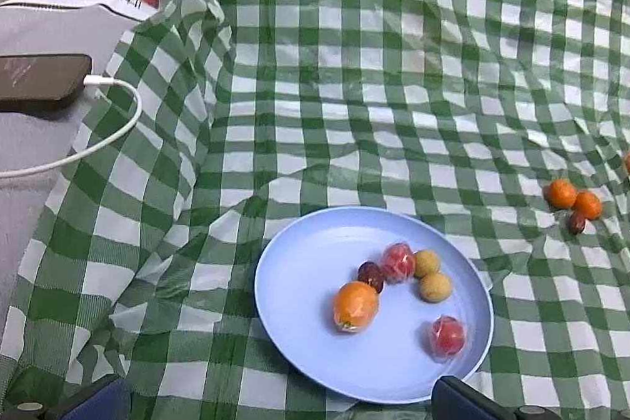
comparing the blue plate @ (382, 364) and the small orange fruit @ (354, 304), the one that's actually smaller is the small orange fruit.
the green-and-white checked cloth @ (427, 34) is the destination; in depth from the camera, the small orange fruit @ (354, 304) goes farther
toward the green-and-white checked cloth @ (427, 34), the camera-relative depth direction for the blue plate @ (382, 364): farther
